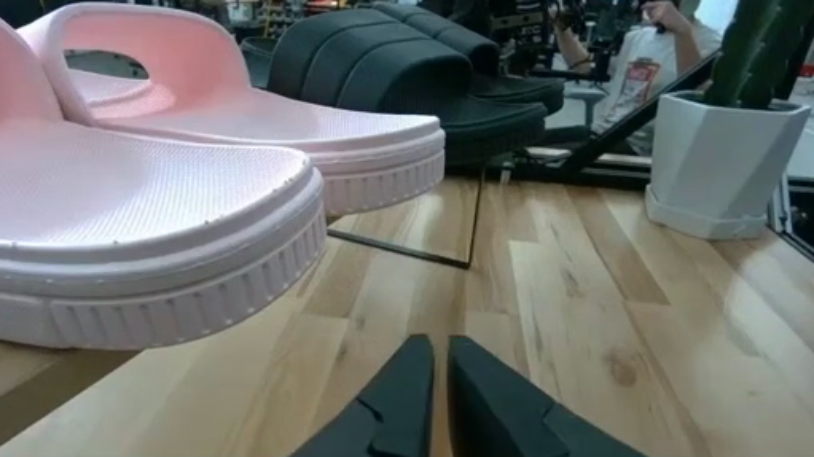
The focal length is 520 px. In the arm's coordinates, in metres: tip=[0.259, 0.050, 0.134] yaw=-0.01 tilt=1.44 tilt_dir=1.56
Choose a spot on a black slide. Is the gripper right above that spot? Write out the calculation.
Black slide: at (356, 62)
Where the gripper would land: below the picture
Error right in the picture ≈ -0.034 m
Error up in the picture ≈ 0.174 m
Picture right, in the arm's axes = (cos(yaw), sin(yaw)) = (cos(-0.01), sin(-0.01)) = (1.000, -0.010)
Picture up, in the arm's axes = (-sin(yaw), cos(yaw)) = (0.010, 1.000)
Move = error right × picture right + error up × picture up = -0.034 × (1.000, -0.010) + 0.174 × (0.010, 1.000) = (-0.032, 0.174) m
Goal = tip + move = (0.259, 0.050) + (-0.032, 0.174) = (0.227, 0.224) m
Distance to move = √((-0.032)² + 0.174²) = 0.177 m
Lined up (within 0.02 m)? 0.177 ≥ 0.02, so no
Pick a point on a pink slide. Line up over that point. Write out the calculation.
Pink slide: at (373, 153)
Where the gripper would land: below the picture
Error right in the picture ≈ -0.021 m
Error up in the picture ≈ 0.073 m
Picture right, in the arm's axes = (cos(yaw), sin(yaw)) = (cos(-0.01), sin(-0.01)) = (1.000, -0.010)
Picture up, in the arm's axes = (-sin(yaw), cos(yaw)) = (0.010, 1.000)
Move = error right × picture right + error up × picture up = -0.021 × (1.000, -0.010) + 0.073 × (0.010, 1.000) = (-0.020, 0.073) m
Goal = tip + move = (0.259, 0.050) + (-0.020, 0.073) = (0.239, 0.123) m
Distance to move = √((-0.020)² + 0.073²) = 0.076 m
Lined up before the move (within 0.02 m)? 0.076 ≥ 0.02, so no
